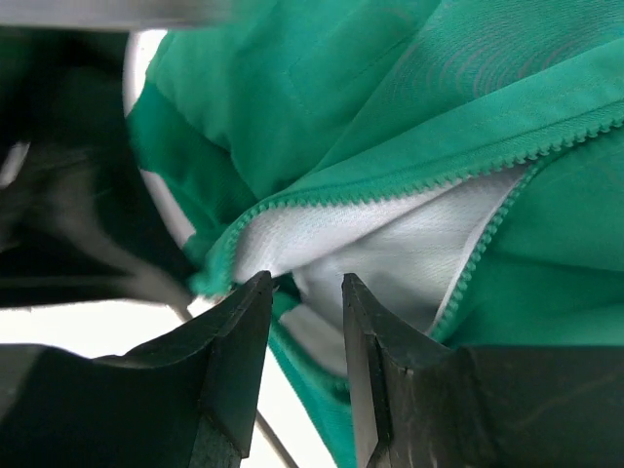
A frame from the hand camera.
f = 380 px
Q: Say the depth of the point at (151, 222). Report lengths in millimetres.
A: 140 millimetres.
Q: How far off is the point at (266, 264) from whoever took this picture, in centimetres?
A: 16.5 centimetres.
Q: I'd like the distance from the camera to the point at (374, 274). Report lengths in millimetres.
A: 171 millimetres.
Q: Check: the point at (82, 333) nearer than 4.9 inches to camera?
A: No.
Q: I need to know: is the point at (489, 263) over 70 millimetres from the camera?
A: Yes.
